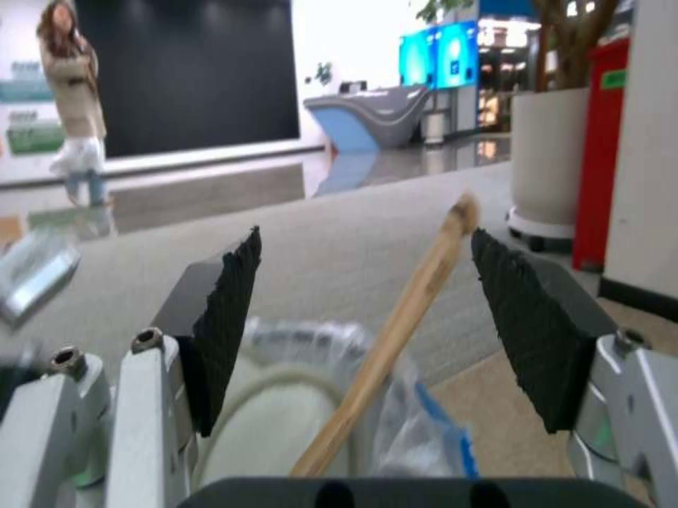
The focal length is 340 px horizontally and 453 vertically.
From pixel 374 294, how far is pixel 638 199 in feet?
2.662

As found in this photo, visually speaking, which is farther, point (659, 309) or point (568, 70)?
point (568, 70)

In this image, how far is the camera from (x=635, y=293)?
1020 mm

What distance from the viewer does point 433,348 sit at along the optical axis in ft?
2.915

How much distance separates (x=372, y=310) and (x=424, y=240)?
2.273 ft

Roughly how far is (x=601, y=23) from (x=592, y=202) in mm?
610

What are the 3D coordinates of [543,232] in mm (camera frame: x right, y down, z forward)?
(873, -59, 1462)

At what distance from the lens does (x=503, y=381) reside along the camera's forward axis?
29.93 inches

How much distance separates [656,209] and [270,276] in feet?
4.151

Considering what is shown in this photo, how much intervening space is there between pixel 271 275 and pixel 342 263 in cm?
30.5

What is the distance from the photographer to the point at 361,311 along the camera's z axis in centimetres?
110.4

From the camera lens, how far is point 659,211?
95.0 cm

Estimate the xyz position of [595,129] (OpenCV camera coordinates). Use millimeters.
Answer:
(917, -327, 1219)

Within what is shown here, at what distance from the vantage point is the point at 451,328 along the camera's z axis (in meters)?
0.972

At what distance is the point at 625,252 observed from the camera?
1032 millimetres

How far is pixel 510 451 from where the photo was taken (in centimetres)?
60.2

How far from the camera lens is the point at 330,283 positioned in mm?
1302

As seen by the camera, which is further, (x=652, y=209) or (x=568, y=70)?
(x=568, y=70)

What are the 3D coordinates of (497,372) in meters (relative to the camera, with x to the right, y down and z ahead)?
(0.366, 0.211, 0.791)

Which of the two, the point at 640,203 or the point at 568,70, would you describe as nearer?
the point at 640,203

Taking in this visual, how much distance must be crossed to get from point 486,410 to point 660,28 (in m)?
0.905
